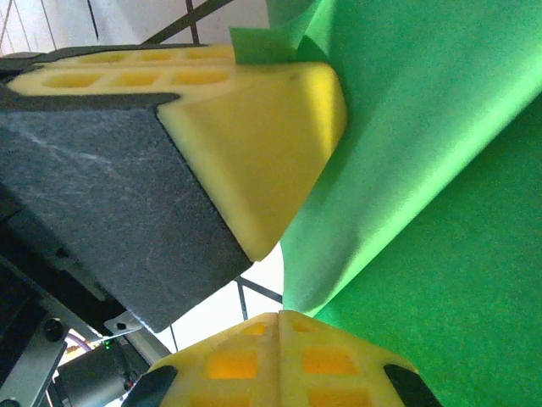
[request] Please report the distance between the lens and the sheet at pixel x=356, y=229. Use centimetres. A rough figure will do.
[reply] 7 centimetres.
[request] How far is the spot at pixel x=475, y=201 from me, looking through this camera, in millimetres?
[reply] Roughly 61 millimetres from the viewpoint.
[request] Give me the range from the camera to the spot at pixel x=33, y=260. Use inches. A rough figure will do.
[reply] I'd estimate 3 inches.
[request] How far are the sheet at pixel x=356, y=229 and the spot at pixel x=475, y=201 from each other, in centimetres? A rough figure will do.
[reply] It comes to 2 centimetres.
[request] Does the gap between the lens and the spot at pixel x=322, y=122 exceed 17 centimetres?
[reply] No.
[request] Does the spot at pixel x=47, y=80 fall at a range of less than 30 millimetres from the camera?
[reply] No.
